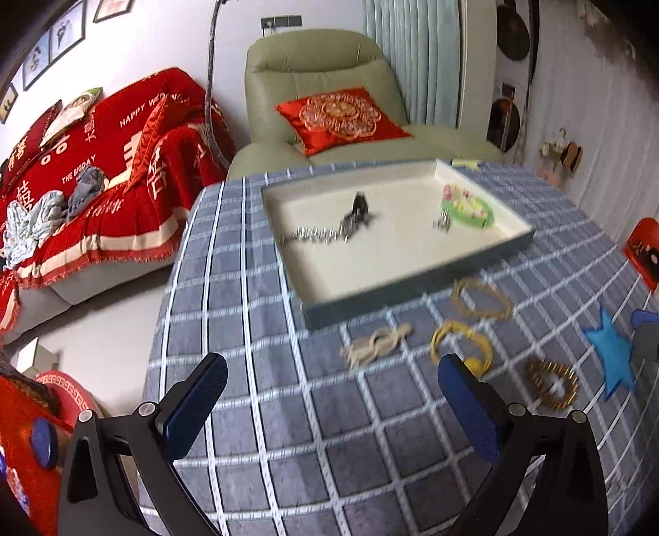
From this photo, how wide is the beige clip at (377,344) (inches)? ~0.8 in.
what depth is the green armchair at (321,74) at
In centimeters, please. ~90.3 cm.
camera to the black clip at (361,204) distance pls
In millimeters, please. ~271 mm.
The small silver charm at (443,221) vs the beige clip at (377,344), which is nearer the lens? The beige clip.
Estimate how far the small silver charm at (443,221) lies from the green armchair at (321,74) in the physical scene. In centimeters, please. ~111.0 cm.
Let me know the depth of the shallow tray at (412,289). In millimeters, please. ~202 mm.
